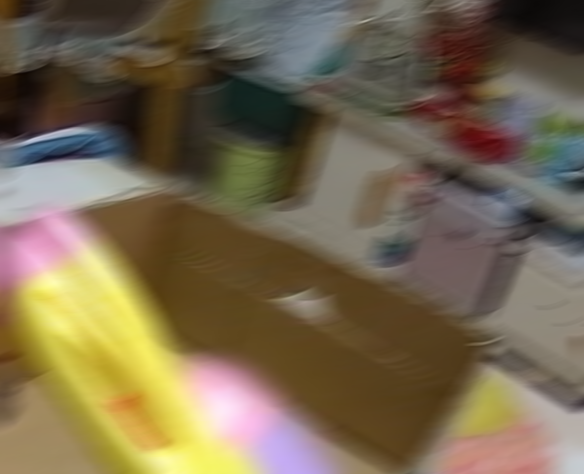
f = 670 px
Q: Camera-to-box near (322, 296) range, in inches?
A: 14.1 in
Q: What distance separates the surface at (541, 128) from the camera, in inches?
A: 55.6 in
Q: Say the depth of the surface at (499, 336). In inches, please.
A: 52.4 in
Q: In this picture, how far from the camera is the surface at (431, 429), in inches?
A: 12.8 in
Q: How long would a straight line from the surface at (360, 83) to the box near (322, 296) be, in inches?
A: 49.1 in
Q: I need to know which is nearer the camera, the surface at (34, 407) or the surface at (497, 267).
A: The surface at (34, 407)
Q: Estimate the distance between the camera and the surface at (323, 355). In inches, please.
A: 14.1 in
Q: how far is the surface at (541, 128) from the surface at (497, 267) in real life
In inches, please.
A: 13.9 in
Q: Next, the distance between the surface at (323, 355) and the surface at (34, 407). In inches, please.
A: 6.1 in
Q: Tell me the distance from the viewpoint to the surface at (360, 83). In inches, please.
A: 60.3 in
